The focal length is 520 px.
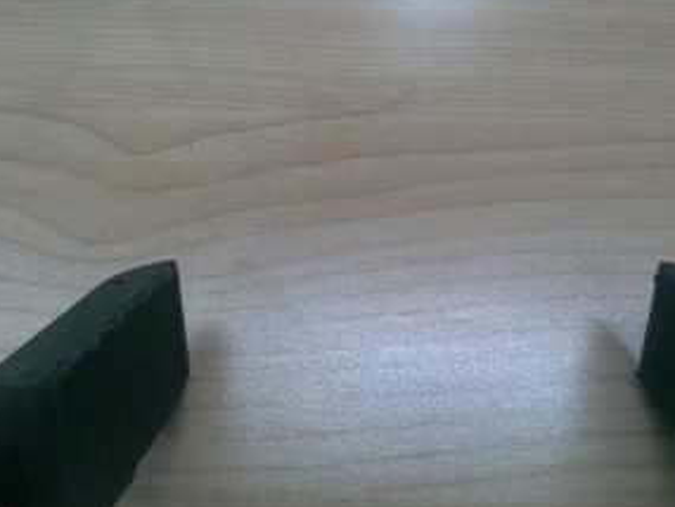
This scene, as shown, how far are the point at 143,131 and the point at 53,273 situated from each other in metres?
0.047

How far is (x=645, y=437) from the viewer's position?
0.335ft

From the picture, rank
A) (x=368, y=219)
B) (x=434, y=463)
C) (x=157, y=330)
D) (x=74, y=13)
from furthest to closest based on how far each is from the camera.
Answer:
(x=74, y=13) > (x=368, y=219) > (x=434, y=463) > (x=157, y=330)

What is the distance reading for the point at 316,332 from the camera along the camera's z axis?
0.386ft

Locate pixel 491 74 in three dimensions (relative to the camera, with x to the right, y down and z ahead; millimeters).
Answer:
(47, -54, 154)

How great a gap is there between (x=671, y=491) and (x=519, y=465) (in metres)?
0.030

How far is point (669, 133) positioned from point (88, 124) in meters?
0.166

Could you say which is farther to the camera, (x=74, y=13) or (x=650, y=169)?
(x=74, y=13)

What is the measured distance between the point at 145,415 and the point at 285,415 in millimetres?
36

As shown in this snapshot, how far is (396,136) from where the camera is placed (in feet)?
0.472

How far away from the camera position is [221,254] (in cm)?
12.9

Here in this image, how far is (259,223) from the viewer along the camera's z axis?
0.133m

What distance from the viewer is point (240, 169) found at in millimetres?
141

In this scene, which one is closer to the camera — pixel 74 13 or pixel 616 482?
pixel 616 482

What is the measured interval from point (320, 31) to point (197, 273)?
3.56 inches

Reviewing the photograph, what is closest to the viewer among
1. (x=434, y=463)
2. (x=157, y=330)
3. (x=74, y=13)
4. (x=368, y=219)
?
(x=157, y=330)

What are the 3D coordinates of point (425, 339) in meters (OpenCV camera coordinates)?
(0.020, 0.020, 0.115)

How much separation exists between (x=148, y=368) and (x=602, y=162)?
0.123m

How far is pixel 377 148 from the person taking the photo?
14.2 cm

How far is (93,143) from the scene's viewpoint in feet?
0.488

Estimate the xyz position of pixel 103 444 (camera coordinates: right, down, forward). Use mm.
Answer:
(-30, 25, 68)

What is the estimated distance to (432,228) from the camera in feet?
0.423

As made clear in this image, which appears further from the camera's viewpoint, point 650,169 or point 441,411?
point 650,169
